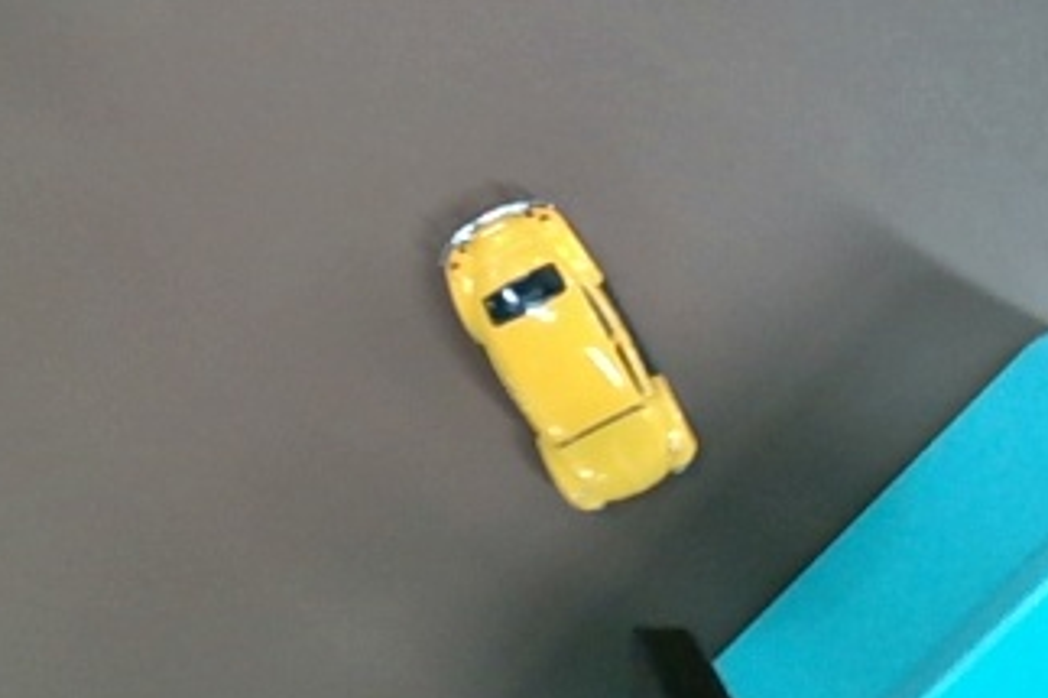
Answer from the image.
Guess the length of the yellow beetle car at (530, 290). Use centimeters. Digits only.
10.6

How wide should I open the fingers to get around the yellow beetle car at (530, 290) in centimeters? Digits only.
4.2

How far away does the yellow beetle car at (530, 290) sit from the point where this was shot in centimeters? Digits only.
39.1

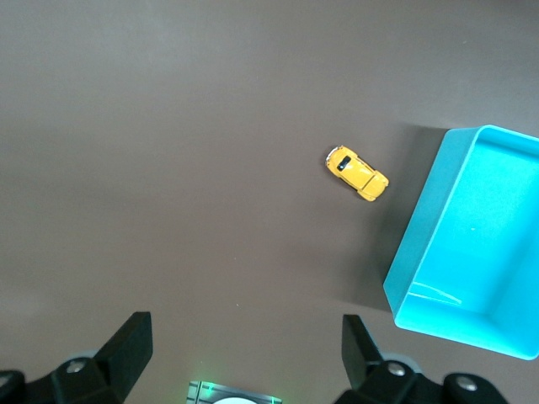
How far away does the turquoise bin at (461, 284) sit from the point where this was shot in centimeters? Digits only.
58.5

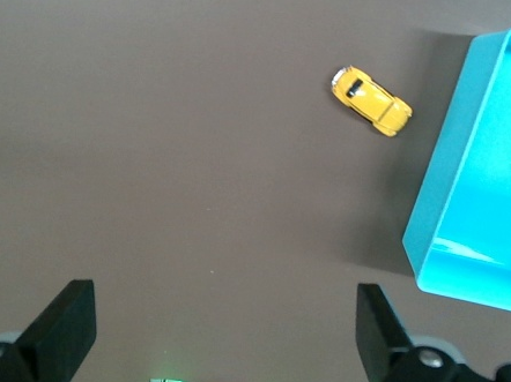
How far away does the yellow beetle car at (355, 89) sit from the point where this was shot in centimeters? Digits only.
55.6

